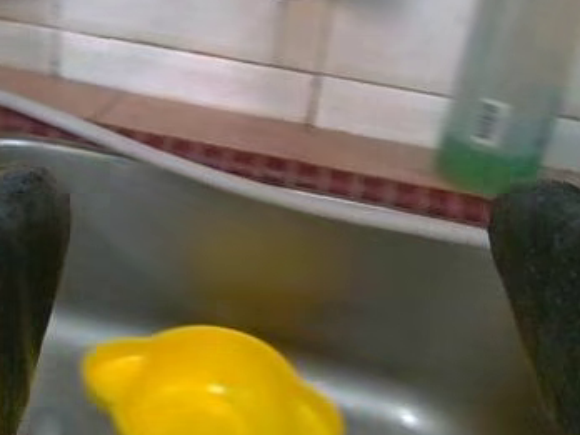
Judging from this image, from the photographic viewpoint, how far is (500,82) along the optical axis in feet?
1.27

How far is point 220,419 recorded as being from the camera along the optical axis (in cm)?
39.8

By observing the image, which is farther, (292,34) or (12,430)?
(292,34)

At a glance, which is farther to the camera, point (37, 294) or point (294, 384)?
point (294, 384)

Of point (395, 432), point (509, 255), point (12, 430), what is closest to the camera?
point (12, 430)

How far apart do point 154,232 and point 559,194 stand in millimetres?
345

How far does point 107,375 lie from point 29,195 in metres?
0.33

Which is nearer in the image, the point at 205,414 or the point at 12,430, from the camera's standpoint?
the point at 12,430

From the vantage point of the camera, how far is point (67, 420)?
0.40m

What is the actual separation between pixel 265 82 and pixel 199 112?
5.1 centimetres

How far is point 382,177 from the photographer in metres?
0.41

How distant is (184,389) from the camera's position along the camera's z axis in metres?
0.41

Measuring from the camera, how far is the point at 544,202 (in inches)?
3.65

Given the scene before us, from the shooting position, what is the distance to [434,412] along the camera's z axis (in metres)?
0.44

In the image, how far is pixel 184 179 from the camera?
0.40 meters

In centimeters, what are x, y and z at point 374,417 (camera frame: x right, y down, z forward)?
(5.1, 12.6, 44.1)

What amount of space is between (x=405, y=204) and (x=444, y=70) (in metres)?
0.11

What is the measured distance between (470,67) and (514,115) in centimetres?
3.9

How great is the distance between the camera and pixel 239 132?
0.44m

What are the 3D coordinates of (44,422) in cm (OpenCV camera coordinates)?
(-14.8, 12.2, 39.3)

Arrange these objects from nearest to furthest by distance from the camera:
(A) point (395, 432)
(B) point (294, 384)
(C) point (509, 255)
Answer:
(C) point (509, 255), (B) point (294, 384), (A) point (395, 432)

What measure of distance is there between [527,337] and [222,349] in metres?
0.34

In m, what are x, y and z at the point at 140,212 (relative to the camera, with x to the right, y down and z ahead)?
(-0.094, -0.003, 0.410)
